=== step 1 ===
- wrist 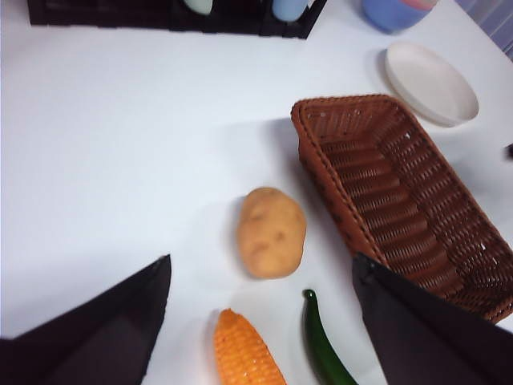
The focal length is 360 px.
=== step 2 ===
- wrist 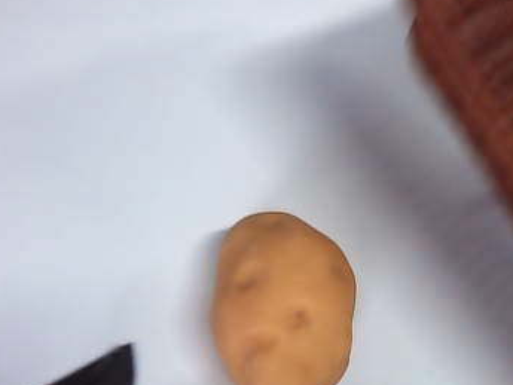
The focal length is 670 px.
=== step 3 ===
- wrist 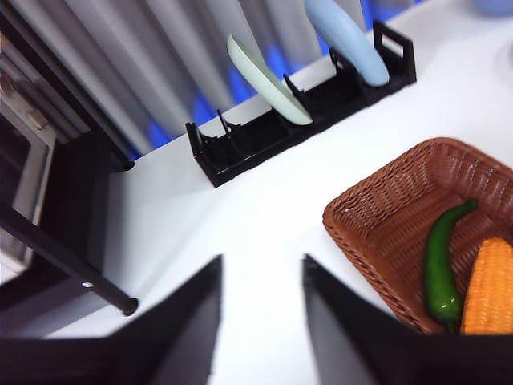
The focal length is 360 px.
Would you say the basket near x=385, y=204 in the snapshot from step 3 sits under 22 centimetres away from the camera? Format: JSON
{"value": false}
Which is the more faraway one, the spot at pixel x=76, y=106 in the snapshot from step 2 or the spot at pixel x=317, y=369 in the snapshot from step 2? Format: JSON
{"value": "spot at pixel x=76, y=106 in the snapshot from step 2"}
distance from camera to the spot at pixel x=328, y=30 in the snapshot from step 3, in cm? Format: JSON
{"value_cm": 56.7}
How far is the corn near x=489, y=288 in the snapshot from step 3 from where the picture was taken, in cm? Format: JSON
{"value_cm": 33.9}
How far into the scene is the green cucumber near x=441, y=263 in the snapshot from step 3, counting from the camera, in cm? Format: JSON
{"value_cm": 39.0}
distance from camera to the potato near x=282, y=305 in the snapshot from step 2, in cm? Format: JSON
{"value_cm": 27.8}
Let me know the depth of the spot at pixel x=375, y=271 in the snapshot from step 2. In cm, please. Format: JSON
{"value_cm": 37.2}
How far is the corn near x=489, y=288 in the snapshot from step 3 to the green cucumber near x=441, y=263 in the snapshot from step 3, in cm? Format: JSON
{"value_cm": 5.6}
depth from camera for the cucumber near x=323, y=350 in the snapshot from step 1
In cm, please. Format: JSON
{"value_cm": 31.6}
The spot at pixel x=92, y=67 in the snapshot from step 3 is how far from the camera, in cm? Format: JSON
{"value_cm": 69.9}
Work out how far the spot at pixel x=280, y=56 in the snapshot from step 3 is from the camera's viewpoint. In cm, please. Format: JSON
{"value_cm": 81.3}
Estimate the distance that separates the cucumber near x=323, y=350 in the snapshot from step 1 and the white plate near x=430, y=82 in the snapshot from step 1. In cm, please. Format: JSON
{"value_cm": 57.4}
